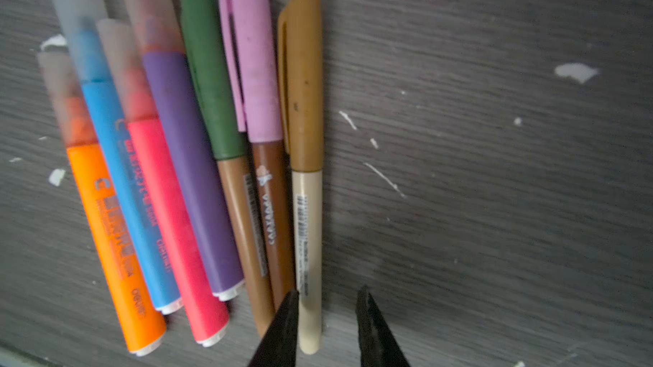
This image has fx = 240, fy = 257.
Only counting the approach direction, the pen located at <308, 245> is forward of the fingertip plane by 1.2cm.
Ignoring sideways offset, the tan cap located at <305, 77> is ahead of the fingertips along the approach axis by 2.7cm.
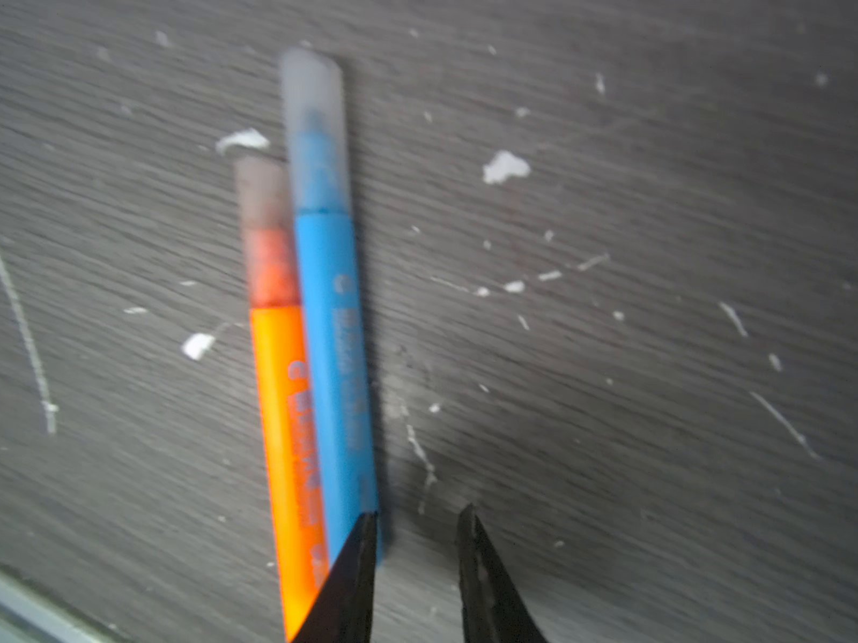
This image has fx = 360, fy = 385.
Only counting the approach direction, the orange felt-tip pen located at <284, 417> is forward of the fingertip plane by 1.6cm.
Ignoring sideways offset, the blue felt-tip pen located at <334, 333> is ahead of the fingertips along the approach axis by 2.1cm.
